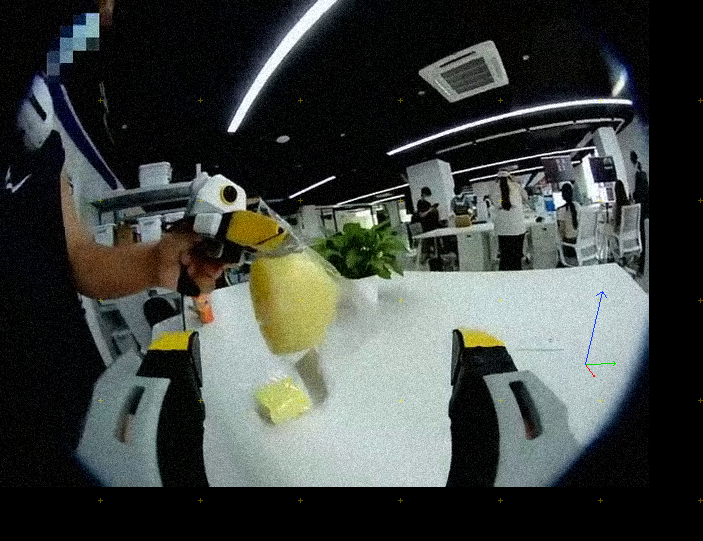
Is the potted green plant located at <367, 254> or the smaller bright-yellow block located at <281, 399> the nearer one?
the smaller bright-yellow block
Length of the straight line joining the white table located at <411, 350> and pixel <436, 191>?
about 5589 millimeters
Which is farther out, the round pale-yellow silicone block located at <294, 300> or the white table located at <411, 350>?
the white table
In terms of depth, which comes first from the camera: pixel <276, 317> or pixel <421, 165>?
pixel <276, 317>
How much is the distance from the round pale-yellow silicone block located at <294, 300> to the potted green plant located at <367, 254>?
about 607 millimeters
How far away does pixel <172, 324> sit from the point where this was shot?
about 977 millimeters
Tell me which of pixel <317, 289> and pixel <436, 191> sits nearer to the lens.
pixel <317, 289>
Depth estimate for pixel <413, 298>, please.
about 748 millimeters
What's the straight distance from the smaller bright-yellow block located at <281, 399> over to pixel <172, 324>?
about 1125 millimeters
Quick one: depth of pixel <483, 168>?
about 4924 millimeters
